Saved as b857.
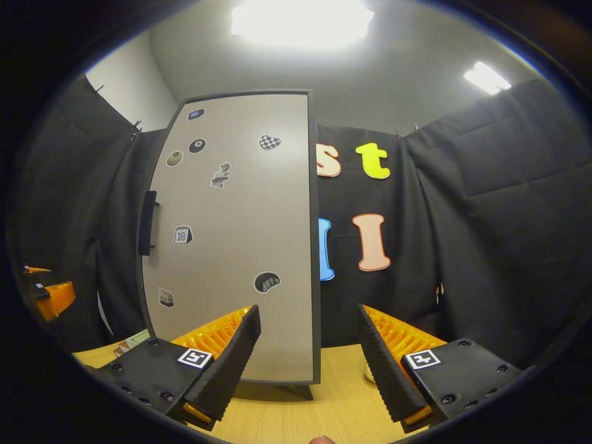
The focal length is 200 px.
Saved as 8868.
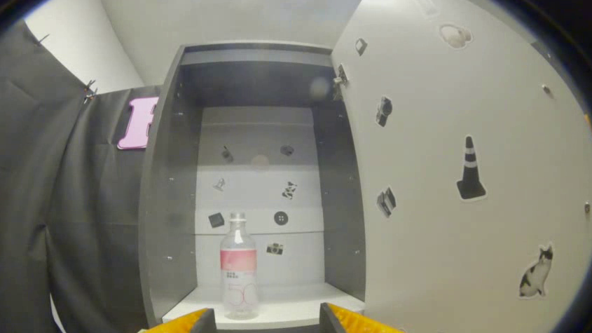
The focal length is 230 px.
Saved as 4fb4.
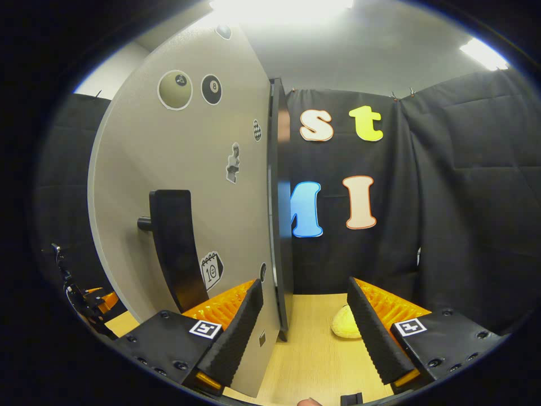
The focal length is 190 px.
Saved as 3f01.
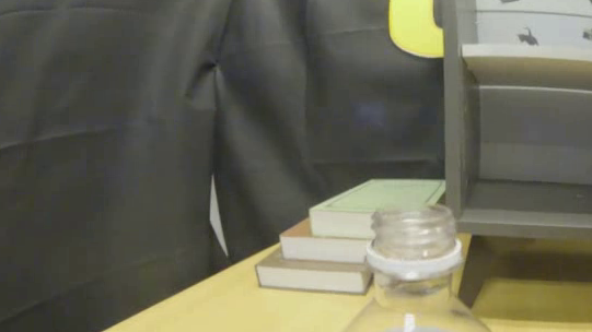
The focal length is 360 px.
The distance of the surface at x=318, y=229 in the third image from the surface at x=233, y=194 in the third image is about 67 cm.
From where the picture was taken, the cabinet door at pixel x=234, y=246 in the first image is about 34 cm away.
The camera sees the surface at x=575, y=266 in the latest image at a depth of 39 cm.
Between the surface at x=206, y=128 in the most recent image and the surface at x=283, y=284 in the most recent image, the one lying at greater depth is the surface at x=206, y=128 in the most recent image.
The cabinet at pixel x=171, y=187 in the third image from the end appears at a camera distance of 40 cm.
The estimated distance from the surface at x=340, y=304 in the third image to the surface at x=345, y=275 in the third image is 21 cm.
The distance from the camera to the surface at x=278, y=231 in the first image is 34 cm.
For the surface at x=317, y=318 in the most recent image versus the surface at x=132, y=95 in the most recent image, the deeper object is the surface at x=132, y=95 in the most recent image.
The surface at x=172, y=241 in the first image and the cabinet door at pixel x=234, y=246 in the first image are 13 cm apart.
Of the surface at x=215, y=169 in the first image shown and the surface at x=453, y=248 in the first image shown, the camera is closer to the surface at x=215, y=169 in the first image shown.
